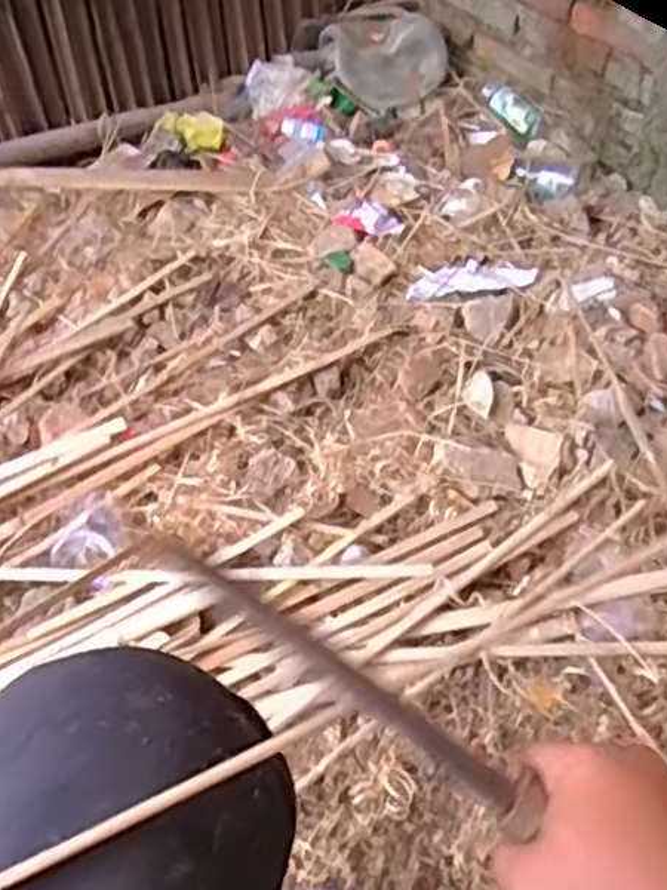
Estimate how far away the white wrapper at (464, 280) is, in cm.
128.0
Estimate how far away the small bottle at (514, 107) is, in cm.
156.0
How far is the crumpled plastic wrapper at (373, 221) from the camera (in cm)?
134.2
